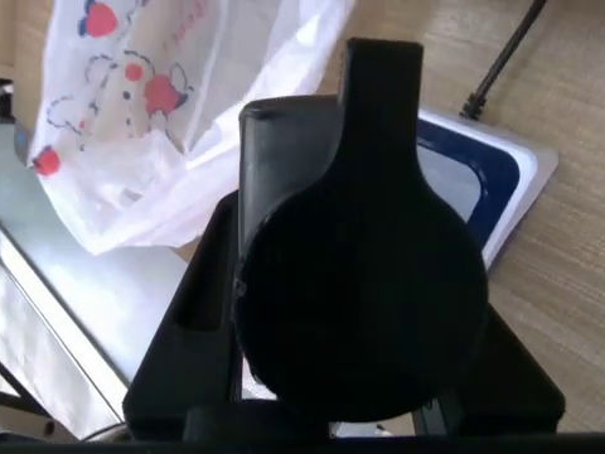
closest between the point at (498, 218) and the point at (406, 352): the point at (406, 352)
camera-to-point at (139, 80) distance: 15 inches
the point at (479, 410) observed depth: 3 inches
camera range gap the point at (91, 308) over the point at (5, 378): 56 inches
